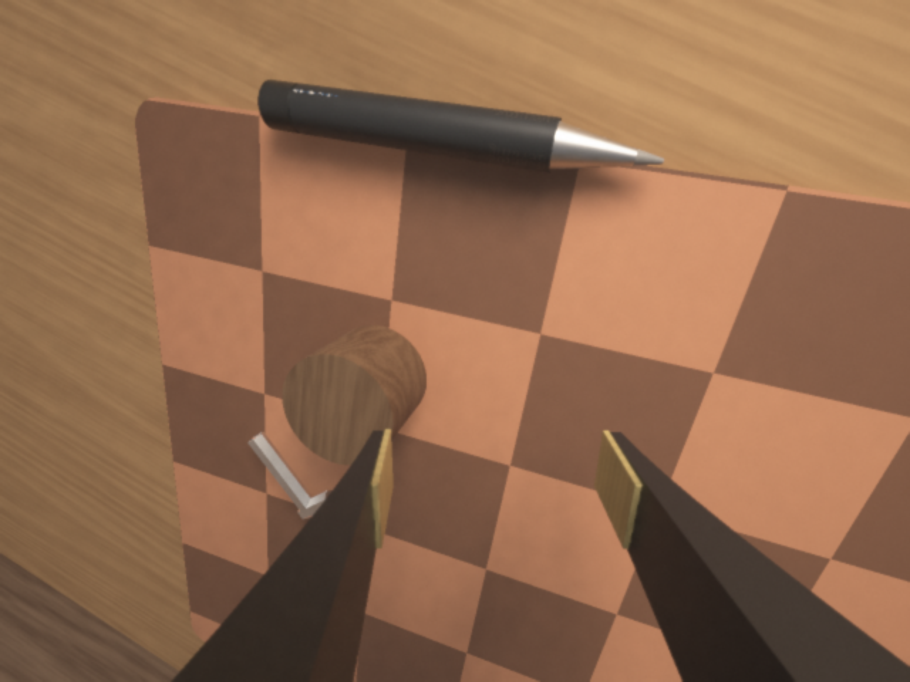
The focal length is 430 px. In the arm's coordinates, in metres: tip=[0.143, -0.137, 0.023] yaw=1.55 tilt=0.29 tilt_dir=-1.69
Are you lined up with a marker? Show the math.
Marker: at (441, 128)
Where the gripper would land: (517, 390)
Gap right in the image ≈ -0.024 m
Gap up in the image ≈ 0.083 m
Image right, in the arm's axes = (cos(yaw), sin(yaw)) = (cos(1.55), sin(1.55)) = (0.021, 1.000)
Image up, in the arm's axes = (-sin(yaw), cos(yaw)) = (-1.000, 0.021)
Move = gap right × image right + gap up × image up = -0.024 × (0.021, 1.000) + 0.083 × (-1.000, 0.021) = (-0.084, -0.022) m
Target = tip + move = (0.143, -0.137) + (-0.084, -0.022) = (0.059, -0.159) m
Distance to move = √((-0.084)² + (-0.022)²) = 0.087 m
Lined up (within 0.02 m)? 0.087 ≥ 0.02, so no
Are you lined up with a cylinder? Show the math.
Cylinder: at (353, 391)
Where the gripper would land: (517, 390)
Gap right in the image ≈ -0.047 m
Gap up in the image ≈ 0.008 m
Image right, in the arm's axes = (cos(yaw), sin(yaw)) = (cos(1.55), sin(1.55)) = (0.021, 1.000)
Image up, in the arm's axes = (-sin(yaw), cos(yaw)) = (-1.000, 0.021)
Move = gap right × image right + gap up × image up = -0.047 × (0.021, 1.000) + 0.008 × (-1.000, 0.021) = (-0.009, -0.047) m
Target = tip + move = (0.143, -0.137) + (-0.009, -0.047) = (0.134, -0.184) m
Distance to move = √((-0.009)² + (-0.047)²) = 0.048 m
Lined up (within 0.02 m)? 0.048 ≥ 0.02, so no
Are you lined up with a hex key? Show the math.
Hex key: at (286, 476)
Where the gripper would land: (517, 390)
Gap right in the image ≈ -0.098 m
Gap up in the image ≈ -0.053 m
Image right, in the arm's axes = (cos(yaw), sin(yaw)) = (cos(1.55), sin(1.55)) = (0.021, 1.000)
Image up, in the arm's axes = (-sin(yaw), cos(yaw)) = (-1.000, 0.021)
Move = gap right × image right + gap up × image up = -0.098 × (0.021, 1.000) + (-0.053) × (-1.000, 0.021) = (0.051, -0.099) m
Target = tip + move = (0.143, -0.137) + (0.051, -0.099) = (0.194, -0.236) m
Distance to move = √(0.051² + (-0.099)²) = 0.111 m
Lined up (within 0.02 m)? 0.111 ≥ 0.02, so no
